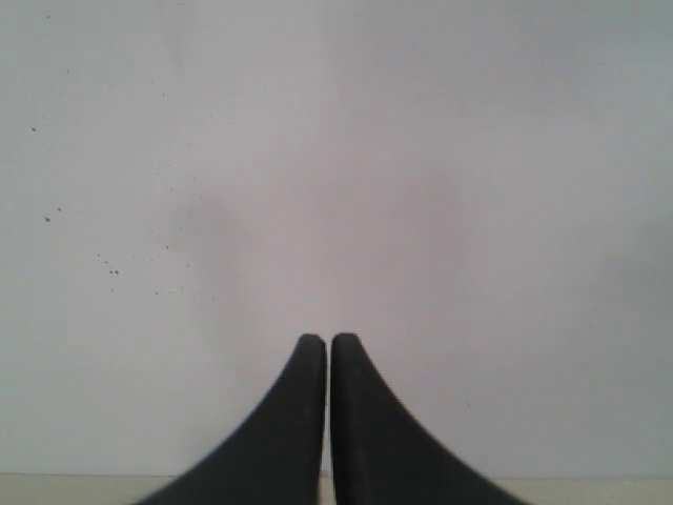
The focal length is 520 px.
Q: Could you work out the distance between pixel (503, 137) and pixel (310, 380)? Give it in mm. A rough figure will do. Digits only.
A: 573
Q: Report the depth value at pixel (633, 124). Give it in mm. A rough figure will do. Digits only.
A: 589
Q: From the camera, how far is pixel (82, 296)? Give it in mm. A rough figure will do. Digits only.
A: 748
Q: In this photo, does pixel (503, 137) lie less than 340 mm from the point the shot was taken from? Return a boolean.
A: false
